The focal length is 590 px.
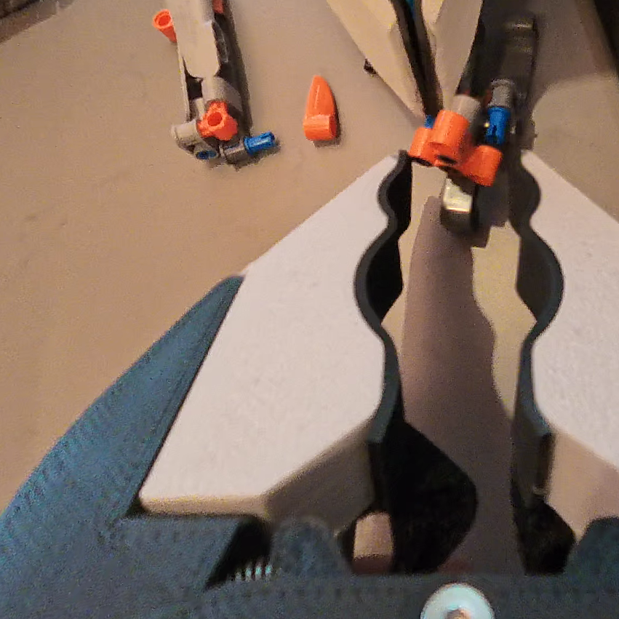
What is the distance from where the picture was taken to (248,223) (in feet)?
0.615

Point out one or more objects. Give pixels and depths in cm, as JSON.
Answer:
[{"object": "grey table", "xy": [29, 238], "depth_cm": 22.1}, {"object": "small grey sub-assembly", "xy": [206, 49], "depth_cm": 18.6}]

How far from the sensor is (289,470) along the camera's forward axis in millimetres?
72

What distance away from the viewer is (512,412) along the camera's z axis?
5.74 inches

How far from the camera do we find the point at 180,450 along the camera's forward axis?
0.253ft

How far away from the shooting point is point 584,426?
0.218ft

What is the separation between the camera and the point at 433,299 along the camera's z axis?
15.9cm
